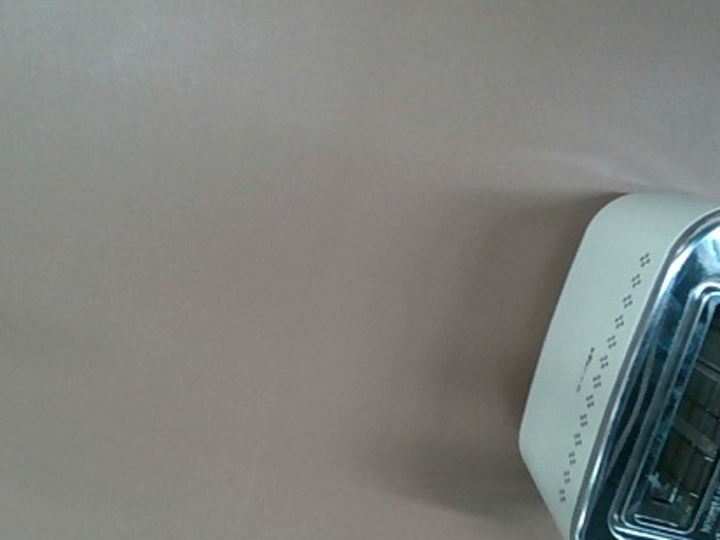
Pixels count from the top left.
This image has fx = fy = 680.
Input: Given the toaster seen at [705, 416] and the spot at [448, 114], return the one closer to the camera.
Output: the toaster seen at [705, 416]
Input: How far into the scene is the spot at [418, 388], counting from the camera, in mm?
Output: roughly 568 millimeters
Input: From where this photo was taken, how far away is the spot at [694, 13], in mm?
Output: roughly 523 millimeters
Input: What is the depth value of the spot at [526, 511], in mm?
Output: roughly 584 millimeters
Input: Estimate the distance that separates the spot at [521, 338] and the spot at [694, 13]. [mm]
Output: roughly 277 millimeters
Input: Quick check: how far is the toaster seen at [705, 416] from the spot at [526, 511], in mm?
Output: roughly 228 millimeters
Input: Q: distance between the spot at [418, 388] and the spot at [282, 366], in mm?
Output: roughly 117 millimeters
